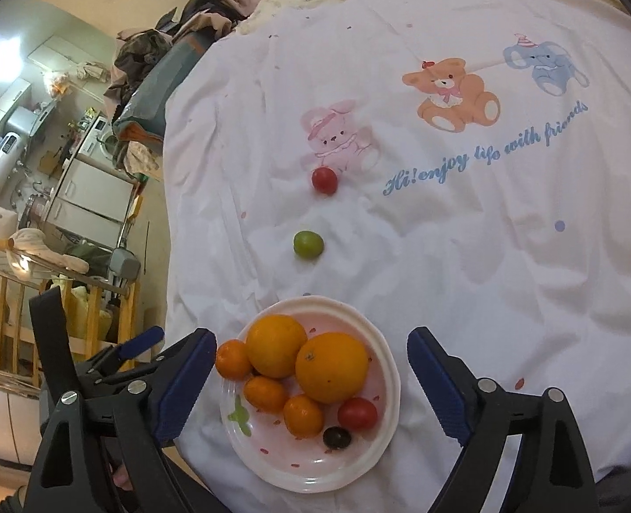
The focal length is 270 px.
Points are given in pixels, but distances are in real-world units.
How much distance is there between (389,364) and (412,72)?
0.357 meters

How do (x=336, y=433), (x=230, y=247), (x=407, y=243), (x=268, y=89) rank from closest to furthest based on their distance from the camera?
(x=336, y=433) → (x=407, y=243) → (x=230, y=247) → (x=268, y=89)

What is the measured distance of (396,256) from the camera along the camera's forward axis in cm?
25.0

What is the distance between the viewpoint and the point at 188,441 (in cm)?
27.5

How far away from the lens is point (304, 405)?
0.211 meters

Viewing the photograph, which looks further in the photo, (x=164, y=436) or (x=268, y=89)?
(x=268, y=89)

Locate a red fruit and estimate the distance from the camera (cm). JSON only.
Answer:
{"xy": [325, 180], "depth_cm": 30.6}

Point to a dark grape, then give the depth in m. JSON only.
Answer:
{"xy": [336, 438], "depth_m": 0.201}

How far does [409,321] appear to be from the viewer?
22.1 cm

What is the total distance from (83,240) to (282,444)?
2462mm

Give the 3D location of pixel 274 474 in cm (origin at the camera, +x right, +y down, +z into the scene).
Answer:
(-3.9, 21.2, 19.8)

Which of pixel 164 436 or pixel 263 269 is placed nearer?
pixel 164 436

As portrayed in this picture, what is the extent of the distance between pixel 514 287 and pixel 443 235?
0.269 ft

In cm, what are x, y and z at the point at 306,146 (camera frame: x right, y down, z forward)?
(-1.3, -15.5, 35.9)

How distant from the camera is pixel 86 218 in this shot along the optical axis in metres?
1.769

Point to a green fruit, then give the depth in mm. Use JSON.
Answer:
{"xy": [308, 244], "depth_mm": 288}

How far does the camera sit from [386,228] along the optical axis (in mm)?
265

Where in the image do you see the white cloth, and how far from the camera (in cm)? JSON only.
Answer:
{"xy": [476, 273], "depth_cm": 20.2}

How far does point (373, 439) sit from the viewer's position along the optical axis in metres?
0.185

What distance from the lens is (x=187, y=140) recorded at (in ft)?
1.555

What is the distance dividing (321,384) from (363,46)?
0.494 metres

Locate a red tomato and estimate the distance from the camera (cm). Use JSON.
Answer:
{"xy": [358, 414], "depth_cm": 19.0}
